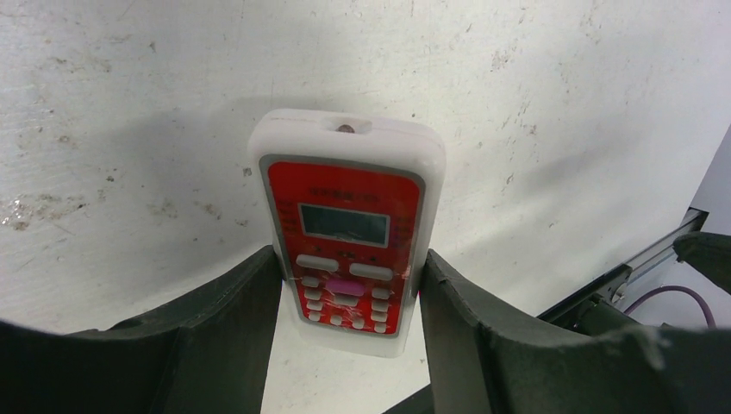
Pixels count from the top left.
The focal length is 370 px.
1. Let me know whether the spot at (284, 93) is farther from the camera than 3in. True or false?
True
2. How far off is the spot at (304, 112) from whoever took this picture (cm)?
10
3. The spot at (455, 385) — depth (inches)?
3
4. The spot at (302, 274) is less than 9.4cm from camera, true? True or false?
False
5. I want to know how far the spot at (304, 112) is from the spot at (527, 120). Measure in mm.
173
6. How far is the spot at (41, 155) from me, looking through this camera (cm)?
11
